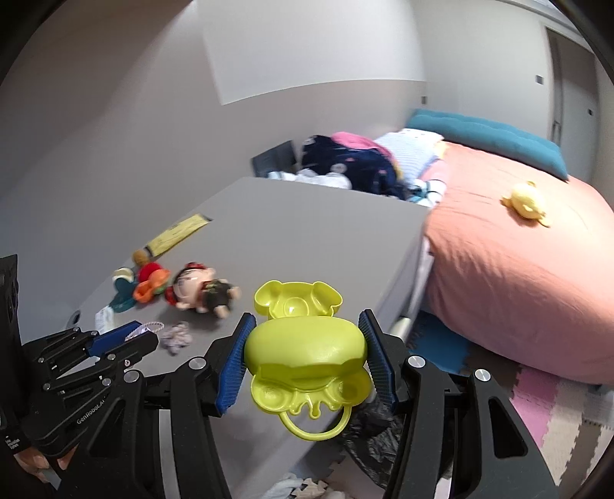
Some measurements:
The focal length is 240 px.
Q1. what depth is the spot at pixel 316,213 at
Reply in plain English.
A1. It's roughly 16.0 inches from the lens.

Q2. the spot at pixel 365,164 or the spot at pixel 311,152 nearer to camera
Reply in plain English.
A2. The spot at pixel 365,164, it seems.

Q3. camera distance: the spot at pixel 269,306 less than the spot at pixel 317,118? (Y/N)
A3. Y.

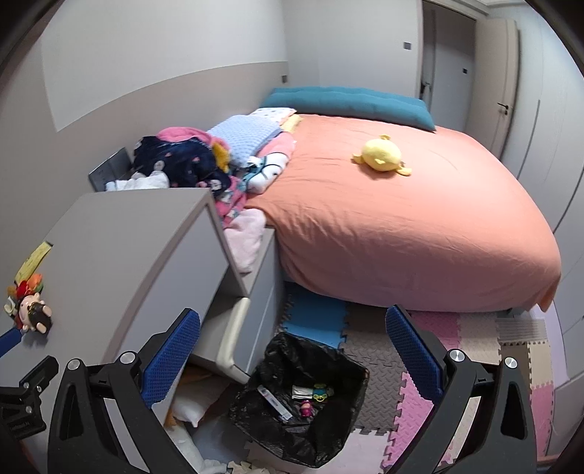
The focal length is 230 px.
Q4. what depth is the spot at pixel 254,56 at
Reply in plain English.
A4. It's roughly 52.8 inches from the lens.

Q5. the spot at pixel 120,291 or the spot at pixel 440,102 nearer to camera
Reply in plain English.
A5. The spot at pixel 120,291, it seems.

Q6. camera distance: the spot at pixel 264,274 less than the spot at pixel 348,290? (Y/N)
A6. Y.

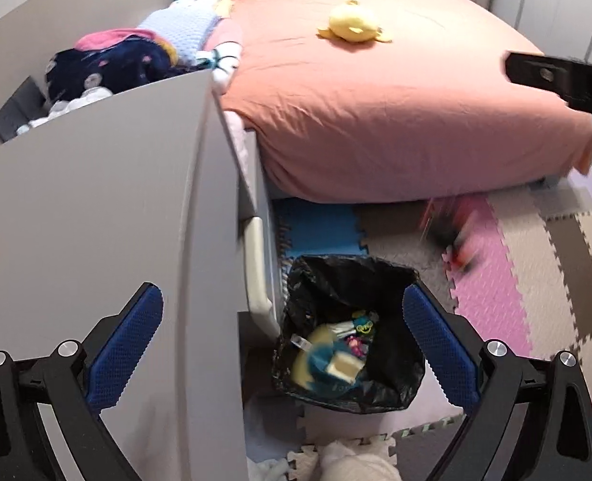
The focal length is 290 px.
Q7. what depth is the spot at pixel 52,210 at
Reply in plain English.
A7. It's roughly 8.5 inches from the lens.

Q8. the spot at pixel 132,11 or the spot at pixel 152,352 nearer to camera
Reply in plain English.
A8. The spot at pixel 152,352, it seems.

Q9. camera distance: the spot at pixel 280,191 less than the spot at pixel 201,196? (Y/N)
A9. N.

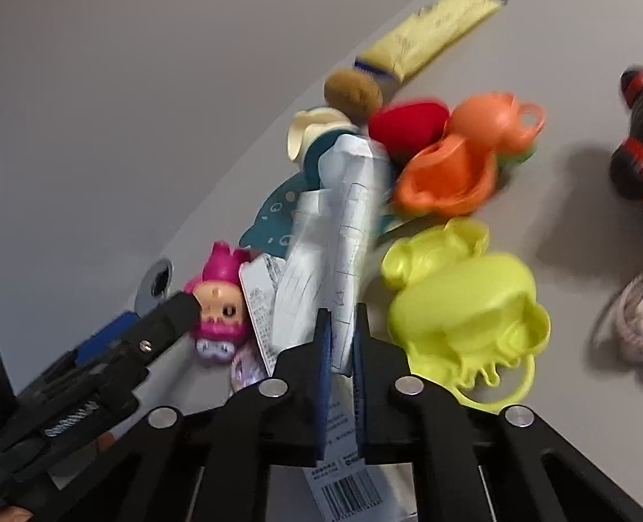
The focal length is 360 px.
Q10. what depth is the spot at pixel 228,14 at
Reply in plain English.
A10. It's roughly 9.4 inches from the lens.

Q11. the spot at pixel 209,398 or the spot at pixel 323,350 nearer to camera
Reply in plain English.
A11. The spot at pixel 323,350, it seems.

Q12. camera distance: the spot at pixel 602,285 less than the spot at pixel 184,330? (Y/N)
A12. Y.

